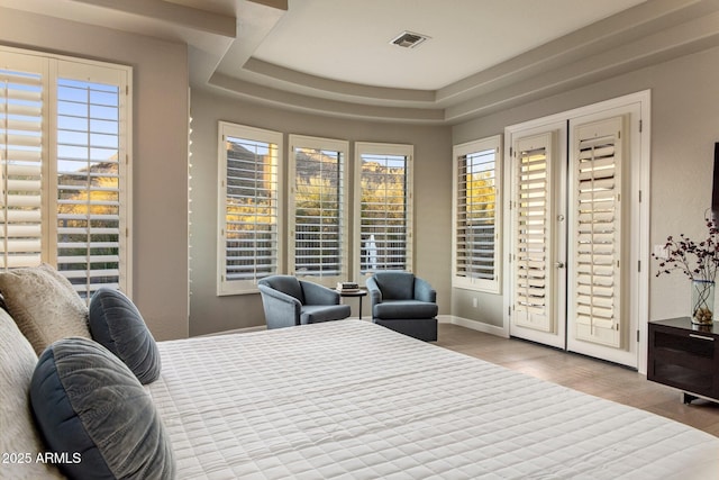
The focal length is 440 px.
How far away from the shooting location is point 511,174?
17.9 ft

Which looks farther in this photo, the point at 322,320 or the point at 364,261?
the point at 364,261

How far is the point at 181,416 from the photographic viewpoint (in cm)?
154

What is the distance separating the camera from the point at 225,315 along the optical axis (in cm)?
518

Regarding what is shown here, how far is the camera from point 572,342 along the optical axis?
4730 millimetres

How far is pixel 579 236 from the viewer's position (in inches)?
183

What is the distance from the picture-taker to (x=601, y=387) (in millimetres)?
3699

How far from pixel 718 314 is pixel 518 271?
2.04m

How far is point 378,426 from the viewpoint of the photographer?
4.81 ft

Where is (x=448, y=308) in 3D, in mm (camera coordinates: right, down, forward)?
(1330, 1021, 6492)

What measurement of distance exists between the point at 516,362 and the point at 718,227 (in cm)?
209

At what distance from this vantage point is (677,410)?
10.5 ft

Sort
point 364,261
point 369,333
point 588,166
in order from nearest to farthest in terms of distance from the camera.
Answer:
point 369,333 < point 588,166 < point 364,261

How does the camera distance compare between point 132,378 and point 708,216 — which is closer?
point 132,378

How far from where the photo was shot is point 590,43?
3.90 meters

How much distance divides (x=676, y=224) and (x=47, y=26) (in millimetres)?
5246

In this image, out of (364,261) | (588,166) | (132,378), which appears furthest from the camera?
(364,261)

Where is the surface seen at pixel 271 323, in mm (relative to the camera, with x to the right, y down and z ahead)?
(-922, 869, 4559)

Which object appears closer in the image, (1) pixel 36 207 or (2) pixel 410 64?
(1) pixel 36 207

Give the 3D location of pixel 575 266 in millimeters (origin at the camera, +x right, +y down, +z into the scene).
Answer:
(2320, 289, 4676)

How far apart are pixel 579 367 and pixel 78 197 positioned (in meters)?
4.62

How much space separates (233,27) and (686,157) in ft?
13.0

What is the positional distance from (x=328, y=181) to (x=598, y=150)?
3214mm
